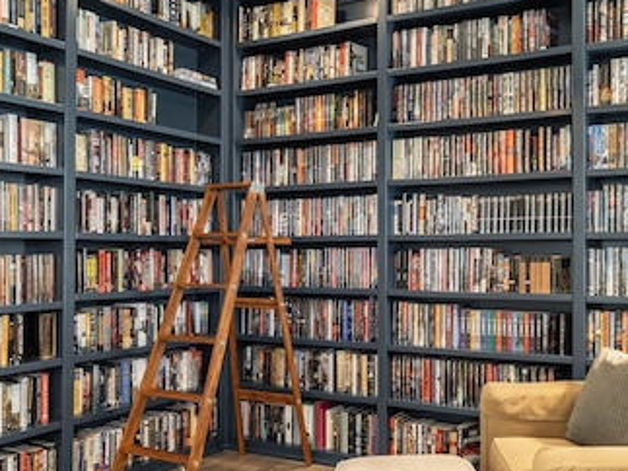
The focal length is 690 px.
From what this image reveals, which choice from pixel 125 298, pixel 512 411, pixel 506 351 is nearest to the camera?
pixel 512 411

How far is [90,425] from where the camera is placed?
12.6 ft

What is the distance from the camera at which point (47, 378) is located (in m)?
3.52

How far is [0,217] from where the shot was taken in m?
3.36

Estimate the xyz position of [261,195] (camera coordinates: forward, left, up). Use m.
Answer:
(3.84, 0.27, 0.21)

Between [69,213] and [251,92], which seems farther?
[251,92]

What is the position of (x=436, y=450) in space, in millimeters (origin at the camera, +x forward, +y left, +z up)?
(3513, -634, -1112)

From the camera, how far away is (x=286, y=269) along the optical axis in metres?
4.20

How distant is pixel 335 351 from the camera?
3977 millimetres

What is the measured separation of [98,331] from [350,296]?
1322 mm

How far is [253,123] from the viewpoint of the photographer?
4.39 metres

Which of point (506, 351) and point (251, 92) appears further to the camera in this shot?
point (251, 92)

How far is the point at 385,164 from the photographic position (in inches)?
148

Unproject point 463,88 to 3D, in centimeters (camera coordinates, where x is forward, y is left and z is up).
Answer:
(355, -78, 77)

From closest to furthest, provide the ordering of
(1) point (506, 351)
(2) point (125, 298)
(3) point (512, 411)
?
1. (3) point (512, 411)
2. (1) point (506, 351)
3. (2) point (125, 298)

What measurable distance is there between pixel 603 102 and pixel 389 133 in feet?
3.82

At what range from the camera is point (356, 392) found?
386 cm

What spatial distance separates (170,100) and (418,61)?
1582 millimetres

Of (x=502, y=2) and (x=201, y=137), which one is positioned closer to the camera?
(x=502, y=2)

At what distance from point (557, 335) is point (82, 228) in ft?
7.86

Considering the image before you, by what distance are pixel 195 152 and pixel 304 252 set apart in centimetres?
89

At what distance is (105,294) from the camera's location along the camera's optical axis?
12.1 ft

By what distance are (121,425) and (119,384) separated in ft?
0.75
